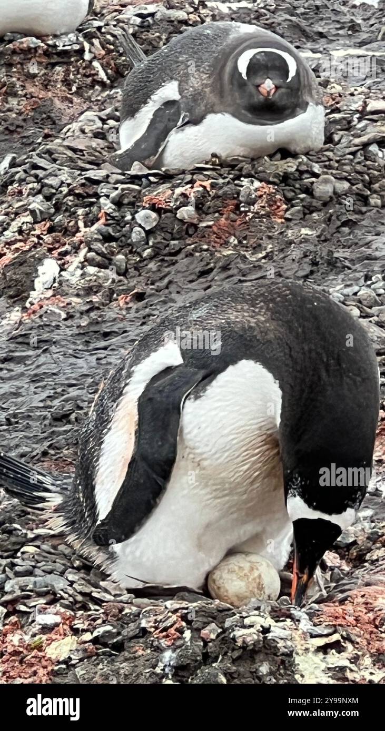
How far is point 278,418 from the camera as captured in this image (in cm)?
313

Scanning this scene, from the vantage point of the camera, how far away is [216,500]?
11.0 feet

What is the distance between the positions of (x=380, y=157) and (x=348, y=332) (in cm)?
345

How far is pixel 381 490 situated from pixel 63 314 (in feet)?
6.96

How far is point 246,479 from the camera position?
130 inches

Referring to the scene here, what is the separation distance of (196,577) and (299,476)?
1.81 feet

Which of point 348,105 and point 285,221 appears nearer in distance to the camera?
point 285,221

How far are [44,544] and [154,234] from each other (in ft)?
8.50

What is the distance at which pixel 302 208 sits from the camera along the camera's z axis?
236 inches

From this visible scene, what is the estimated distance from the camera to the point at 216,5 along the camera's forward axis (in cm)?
849

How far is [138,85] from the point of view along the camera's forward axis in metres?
6.75

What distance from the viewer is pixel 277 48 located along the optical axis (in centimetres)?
633

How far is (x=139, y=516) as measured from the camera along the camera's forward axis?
3.35 meters

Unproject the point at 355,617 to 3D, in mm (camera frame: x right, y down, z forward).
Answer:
(436, 673, 3154)

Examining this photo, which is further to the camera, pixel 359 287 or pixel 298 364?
pixel 359 287

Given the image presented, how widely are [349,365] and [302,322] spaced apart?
200 millimetres

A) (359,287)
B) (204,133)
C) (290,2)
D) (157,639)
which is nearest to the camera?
(157,639)

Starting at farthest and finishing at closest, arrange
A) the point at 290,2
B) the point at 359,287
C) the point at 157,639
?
1. the point at 290,2
2. the point at 359,287
3. the point at 157,639

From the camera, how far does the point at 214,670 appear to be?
292cm

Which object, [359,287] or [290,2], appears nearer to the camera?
[359,287]

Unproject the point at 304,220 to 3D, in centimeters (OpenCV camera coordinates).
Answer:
(56, -73, 595)

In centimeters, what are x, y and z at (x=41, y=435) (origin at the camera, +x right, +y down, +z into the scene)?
(-59, 27, 464)

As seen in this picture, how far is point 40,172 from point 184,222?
1.00 metres
